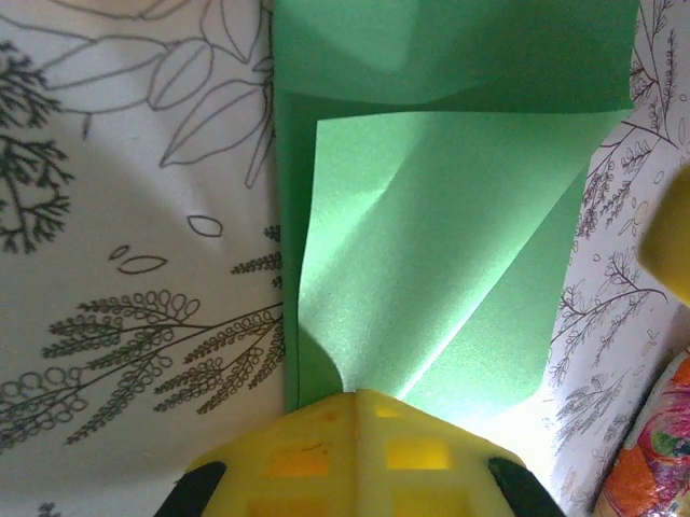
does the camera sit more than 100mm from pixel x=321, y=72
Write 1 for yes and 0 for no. 0
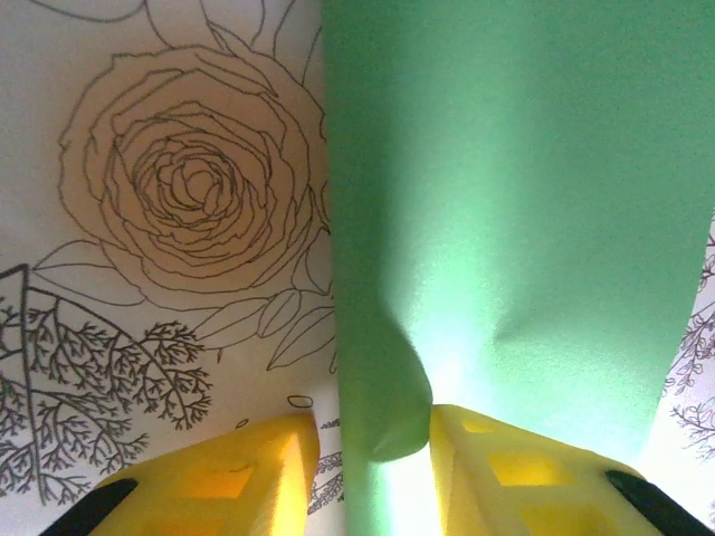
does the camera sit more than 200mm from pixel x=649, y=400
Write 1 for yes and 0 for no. 0
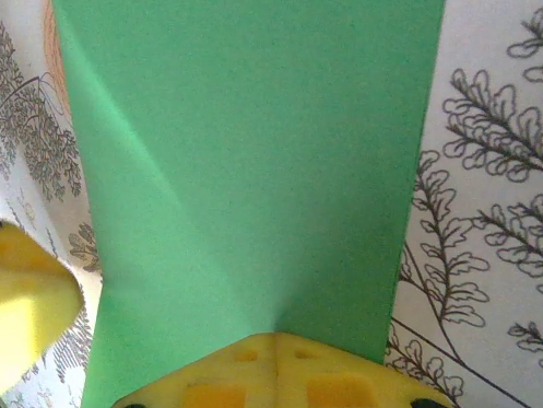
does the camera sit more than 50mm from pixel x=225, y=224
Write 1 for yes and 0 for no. 1
